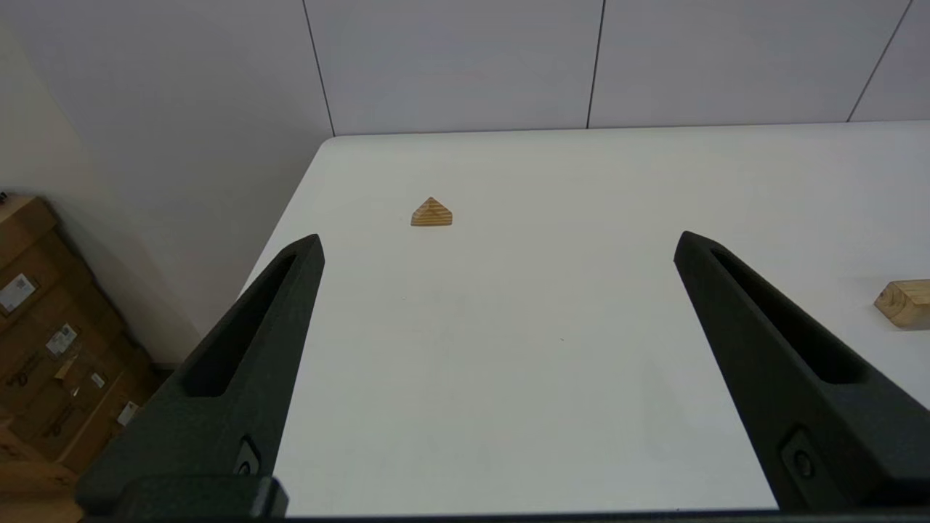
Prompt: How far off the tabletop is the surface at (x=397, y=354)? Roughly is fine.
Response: approx. 0 cm

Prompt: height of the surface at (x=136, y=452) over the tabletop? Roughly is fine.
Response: approx. 26 cm

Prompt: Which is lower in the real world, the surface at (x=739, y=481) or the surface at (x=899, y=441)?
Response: the surface at (x=739, y=481)

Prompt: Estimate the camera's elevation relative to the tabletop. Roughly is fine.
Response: approx. 32 cm

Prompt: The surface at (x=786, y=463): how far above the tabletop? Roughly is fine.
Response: approx. 24 cm

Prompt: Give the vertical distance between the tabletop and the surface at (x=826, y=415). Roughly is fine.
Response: approx. 26 cm

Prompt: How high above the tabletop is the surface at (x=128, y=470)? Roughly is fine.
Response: approx. 26 cm

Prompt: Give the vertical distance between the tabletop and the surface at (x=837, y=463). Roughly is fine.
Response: approx. 25 cm

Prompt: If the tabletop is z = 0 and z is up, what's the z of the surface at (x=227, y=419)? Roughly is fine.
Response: approx. 26 cm

